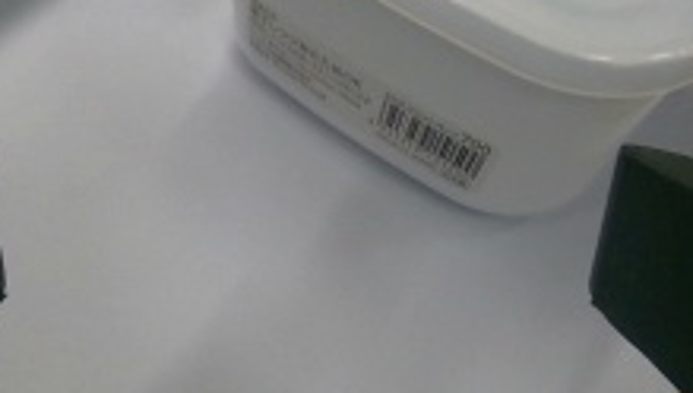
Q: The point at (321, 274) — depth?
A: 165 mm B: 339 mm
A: A
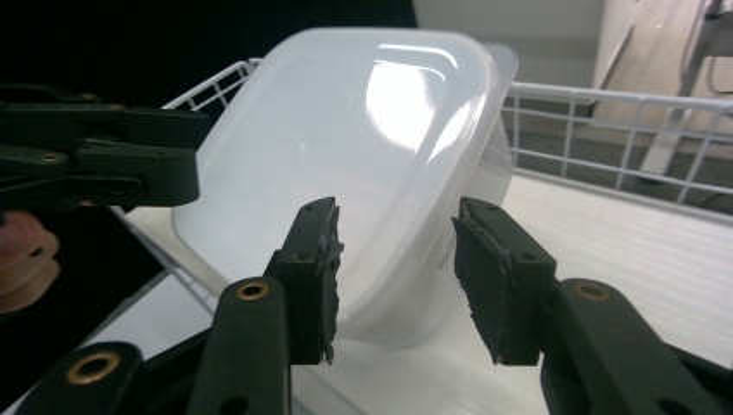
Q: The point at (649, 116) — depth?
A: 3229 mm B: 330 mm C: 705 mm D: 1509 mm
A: D
